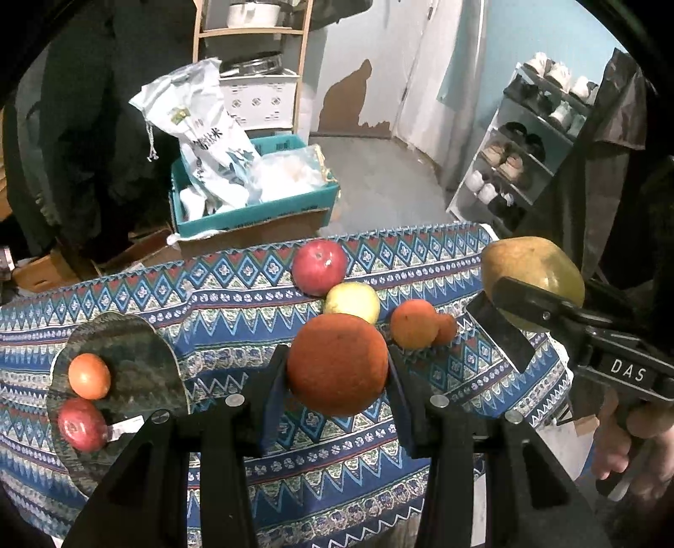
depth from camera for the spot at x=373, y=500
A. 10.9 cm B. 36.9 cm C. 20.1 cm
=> C
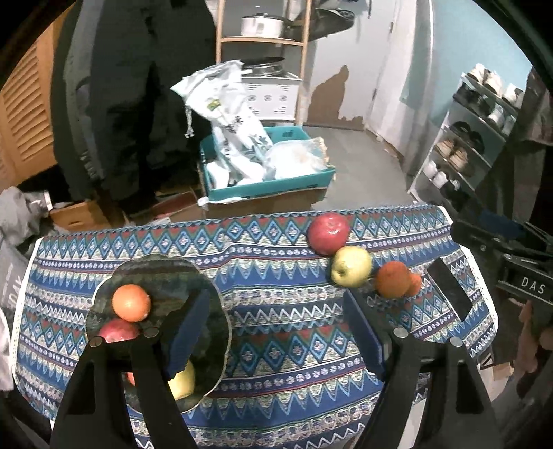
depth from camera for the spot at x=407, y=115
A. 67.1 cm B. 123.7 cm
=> B
